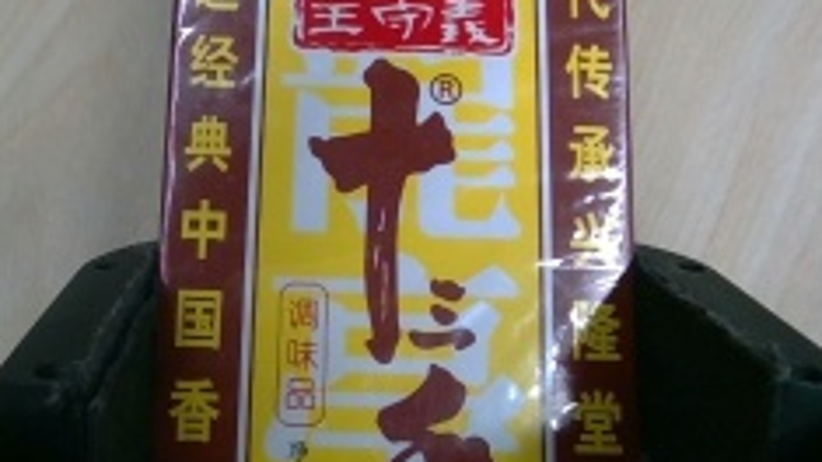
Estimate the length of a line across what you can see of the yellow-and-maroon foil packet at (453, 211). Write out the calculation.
Real size ~ 5.2 cm
Endpoints: (166, 211), (627, 211)
Size in the image = 627 - 166 = 461 px
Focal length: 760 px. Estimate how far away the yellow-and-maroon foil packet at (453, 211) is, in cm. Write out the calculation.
Depth = focal length * real size / size in the image = 760 * 5.2 / 461 = 8.6 cm
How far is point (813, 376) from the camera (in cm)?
6.6
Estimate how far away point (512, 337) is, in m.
0.083
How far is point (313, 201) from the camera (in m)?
0.086
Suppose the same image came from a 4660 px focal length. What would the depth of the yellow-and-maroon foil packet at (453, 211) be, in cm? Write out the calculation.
Depth = focal length * real size / size in the image = 4660 * 5.2 / 461 = 52.6 cm
